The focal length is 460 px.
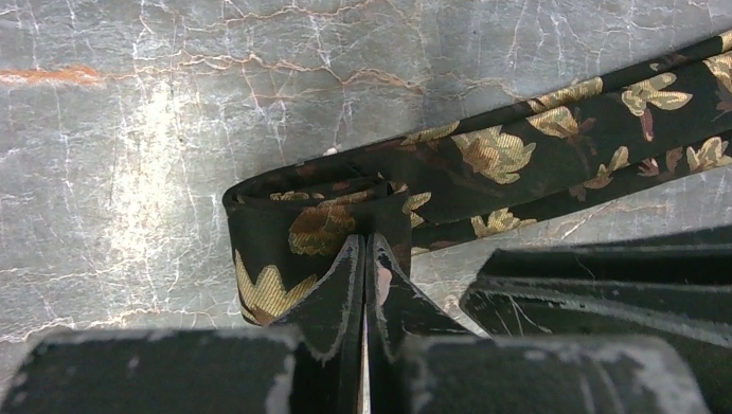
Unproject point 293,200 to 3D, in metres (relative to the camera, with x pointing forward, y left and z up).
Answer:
(0.146, 0.023, 0.002)

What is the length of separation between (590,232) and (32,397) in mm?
212

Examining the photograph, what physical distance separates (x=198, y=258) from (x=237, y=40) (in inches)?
3.08

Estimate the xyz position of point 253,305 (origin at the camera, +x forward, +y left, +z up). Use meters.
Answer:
(0.147, 0.036, -0.031)

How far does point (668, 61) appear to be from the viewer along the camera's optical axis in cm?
19.0

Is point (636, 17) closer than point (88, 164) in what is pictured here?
No

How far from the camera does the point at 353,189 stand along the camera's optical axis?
15.6cm

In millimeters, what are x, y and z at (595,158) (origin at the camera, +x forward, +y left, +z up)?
(179, -91, 19)

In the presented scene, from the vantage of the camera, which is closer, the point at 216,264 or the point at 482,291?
the point at 482,291

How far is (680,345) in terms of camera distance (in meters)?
0.096

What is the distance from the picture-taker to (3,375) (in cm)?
15.8

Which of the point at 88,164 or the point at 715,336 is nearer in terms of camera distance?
the point at 715,336

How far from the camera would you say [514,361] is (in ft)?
0.108

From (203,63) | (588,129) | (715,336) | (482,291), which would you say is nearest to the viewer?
(715,336)

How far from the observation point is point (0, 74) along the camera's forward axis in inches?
5.55

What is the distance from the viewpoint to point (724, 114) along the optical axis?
196 millimetres

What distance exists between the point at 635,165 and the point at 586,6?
0.070m

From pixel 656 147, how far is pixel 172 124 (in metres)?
0.190

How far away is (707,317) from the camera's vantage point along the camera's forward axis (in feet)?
0.296

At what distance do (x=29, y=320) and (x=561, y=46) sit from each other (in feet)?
0.730

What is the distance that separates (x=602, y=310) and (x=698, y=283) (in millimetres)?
27

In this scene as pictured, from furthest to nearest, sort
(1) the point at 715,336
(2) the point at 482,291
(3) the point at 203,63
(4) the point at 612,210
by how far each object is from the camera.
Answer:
(4) the point at 612,210, (3) the point at 203,63, (2) the point at 482,291, (1) the point at 715,336

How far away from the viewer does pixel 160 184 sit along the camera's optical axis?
158mm
